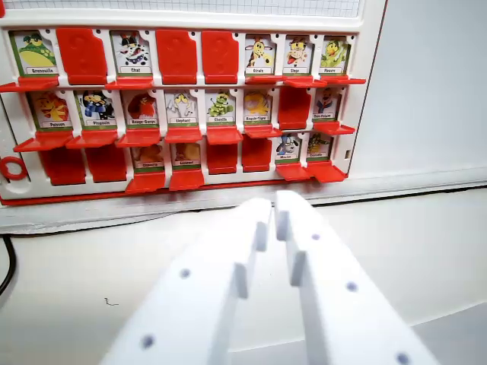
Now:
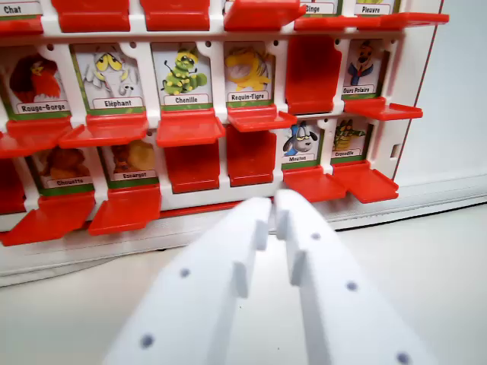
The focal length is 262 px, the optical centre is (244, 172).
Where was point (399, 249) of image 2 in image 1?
[353, 221]
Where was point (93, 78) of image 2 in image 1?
[172, 107]
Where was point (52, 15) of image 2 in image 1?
[158, 75]
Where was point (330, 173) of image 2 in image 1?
[305, 167]
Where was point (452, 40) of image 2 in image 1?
[383, 86]
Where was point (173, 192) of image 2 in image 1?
[209, 174]
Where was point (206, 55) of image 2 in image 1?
[234, 96]
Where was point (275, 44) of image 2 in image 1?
[273, 90]
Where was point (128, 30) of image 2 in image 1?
[195, 83]
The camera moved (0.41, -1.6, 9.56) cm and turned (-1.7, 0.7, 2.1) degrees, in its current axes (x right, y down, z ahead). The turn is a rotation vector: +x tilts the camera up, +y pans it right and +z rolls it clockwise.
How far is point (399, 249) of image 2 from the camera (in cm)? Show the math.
Same point in image 1: (353, 221)
Lens distortion: small
Without the rotation = (353, 221) rotated by (1.7, -0.7, -2.1) degrees = (350, 209)
Disparity in x = 350 − 399 = -49 px
Pixels from centre = 350 − 244 = 106 px
Depth = (focal length × move right − pixels from centre × move ahead) ÷ disparity = (262 × 0.41 − 106 × 9.56) ÷ (-49) = (107.42 − 1013.36) ÷ (-49) = -905.94 ÷ (-49) = 18.5 cm
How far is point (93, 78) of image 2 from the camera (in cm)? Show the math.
Same point in image 1: (172, 107)
Lens distortion: small
Without the rotation = (172, 107) rotated by (1.7, -0.7, -2.1) degrees = (165, 101)
Disparity in x = 165 − 93 = 72 px
Pixels from centre = 165 − 244 = -79 px
Depth = (focal length × move right − pixels from centre × move ahead) ÷ disparity = (262 × 0.41 − (-79) × 9.56) ÷ 72 = (107.42 − (-755.24)) ÷ 72 = 862.66 ÷ 72 = 12.0 cm
